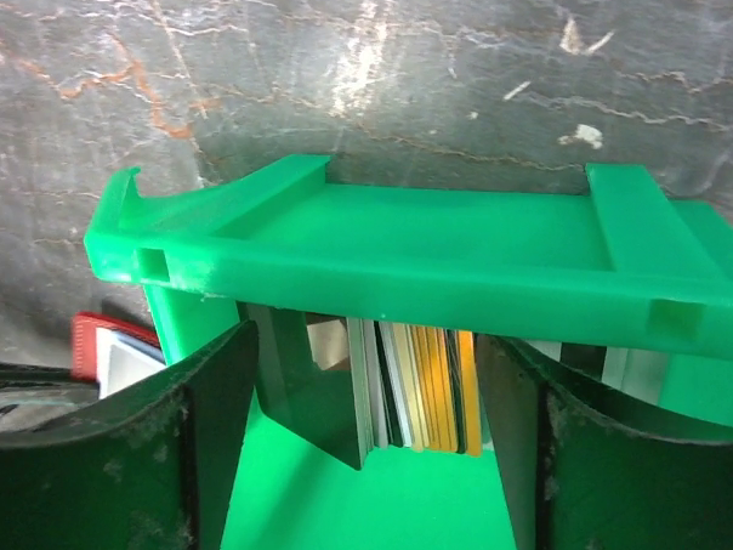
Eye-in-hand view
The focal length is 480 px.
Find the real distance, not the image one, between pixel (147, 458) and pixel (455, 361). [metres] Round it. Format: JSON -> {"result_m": 0.10}
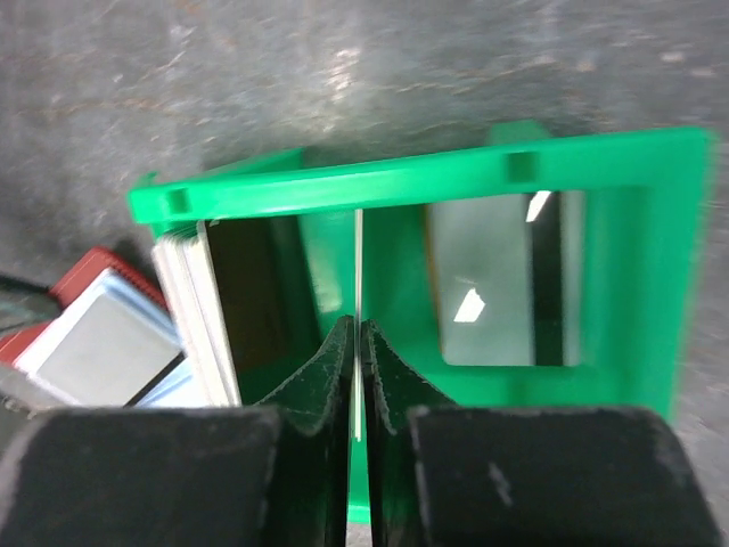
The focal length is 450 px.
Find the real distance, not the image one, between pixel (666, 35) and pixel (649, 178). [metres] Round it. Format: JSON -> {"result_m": 0.09}
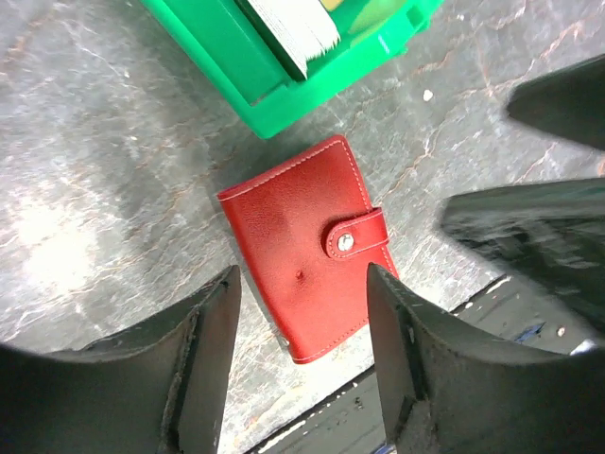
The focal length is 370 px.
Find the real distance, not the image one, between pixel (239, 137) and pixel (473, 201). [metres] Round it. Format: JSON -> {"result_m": 0.13}
